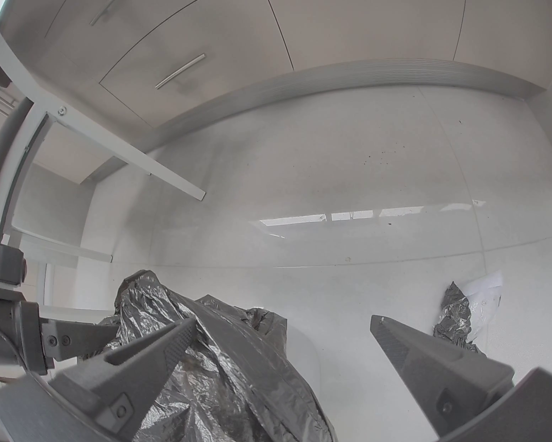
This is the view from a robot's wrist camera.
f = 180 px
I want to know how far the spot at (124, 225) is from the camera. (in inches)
22.7 in
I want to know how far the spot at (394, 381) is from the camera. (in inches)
8.2 in
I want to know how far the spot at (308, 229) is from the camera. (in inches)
13.6 in
